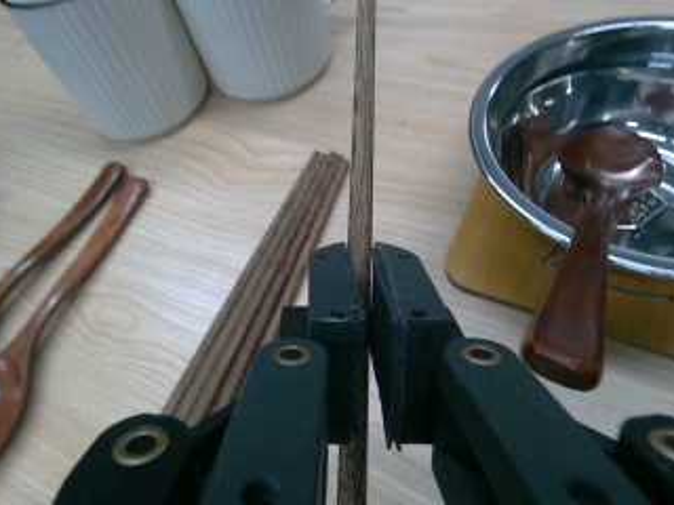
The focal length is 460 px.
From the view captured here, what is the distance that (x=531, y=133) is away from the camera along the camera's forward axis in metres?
0.21

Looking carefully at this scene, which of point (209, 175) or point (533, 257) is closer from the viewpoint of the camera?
point (533, 257)

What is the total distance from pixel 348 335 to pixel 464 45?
278 mm

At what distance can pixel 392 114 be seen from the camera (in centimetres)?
27.2

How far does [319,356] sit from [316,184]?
0.19m

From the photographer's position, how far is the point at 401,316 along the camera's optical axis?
0.07 m

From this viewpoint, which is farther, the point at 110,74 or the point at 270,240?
the point at 110,74

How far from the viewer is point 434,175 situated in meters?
0.24

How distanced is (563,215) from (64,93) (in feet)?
1.18

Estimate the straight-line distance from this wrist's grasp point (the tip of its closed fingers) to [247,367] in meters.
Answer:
0.10

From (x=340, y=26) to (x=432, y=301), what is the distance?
30.7 centimetres

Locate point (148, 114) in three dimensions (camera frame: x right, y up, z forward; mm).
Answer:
(-117, 85, 278)

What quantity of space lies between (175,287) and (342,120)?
137mm

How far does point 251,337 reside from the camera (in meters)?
0.20

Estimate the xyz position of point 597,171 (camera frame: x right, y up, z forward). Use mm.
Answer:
(110, 34, 197)

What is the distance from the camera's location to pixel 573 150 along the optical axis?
20.7 cm

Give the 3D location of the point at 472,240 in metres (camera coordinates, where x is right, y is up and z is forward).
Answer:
(0.062, 0.005, 0.212)

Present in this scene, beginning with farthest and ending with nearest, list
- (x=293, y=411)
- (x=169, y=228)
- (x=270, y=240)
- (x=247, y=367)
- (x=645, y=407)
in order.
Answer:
(x=169, y=228) > (x=270, y=240) > (x=247, y=367) > (x=645, y=407) > (x=293, y=411)

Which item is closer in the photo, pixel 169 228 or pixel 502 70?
pixel 502 70

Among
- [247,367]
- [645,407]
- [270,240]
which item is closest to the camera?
[645,407]

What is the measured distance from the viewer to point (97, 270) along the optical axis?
0.24 meters

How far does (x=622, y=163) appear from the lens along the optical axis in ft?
0.66

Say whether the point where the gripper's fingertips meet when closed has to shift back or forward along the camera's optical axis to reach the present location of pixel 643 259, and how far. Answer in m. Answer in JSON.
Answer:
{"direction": "forward", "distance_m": 0.031}

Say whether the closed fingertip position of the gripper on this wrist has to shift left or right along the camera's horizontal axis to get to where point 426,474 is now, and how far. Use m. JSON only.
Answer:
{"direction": "right", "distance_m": 0.027}

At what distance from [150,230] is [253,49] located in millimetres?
120

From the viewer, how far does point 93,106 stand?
10.65 inches

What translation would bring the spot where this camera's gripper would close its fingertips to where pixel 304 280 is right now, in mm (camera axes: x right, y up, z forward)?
(-21, -7, 107)
